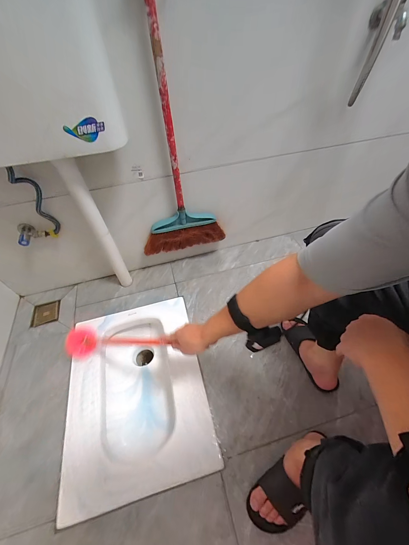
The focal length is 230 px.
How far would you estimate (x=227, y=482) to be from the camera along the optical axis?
1.817 feet

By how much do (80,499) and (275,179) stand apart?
1.11 m

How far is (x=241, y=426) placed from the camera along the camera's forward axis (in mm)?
615

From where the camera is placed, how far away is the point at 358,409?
632 millimetres

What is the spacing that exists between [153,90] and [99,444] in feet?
2.99

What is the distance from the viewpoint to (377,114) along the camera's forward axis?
0.68m

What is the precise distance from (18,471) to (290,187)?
1.23m

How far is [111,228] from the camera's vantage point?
0.82 metres

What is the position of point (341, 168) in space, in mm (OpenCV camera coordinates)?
(518, -392, 854)

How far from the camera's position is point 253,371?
0.71 metres

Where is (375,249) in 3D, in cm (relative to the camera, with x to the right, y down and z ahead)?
(18.5, -2.5, 24.6)

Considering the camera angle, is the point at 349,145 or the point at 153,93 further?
the point at 349,145

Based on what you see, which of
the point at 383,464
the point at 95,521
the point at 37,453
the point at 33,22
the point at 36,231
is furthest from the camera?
the point at 36,231

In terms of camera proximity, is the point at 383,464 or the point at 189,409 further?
the point at 189,409

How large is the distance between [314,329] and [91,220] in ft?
2.33

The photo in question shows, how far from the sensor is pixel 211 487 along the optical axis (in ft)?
1.80

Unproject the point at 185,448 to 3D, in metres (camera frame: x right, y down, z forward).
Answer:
(-0.051, 0.465, 0.599)

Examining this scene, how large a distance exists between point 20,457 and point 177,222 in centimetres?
81.5

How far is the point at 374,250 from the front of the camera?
246 mm

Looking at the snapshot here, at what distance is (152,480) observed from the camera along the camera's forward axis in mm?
561

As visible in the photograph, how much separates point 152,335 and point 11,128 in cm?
73.4

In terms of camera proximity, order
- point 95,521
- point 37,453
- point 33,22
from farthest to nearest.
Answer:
point 37,453, point 95,521, point 33,22
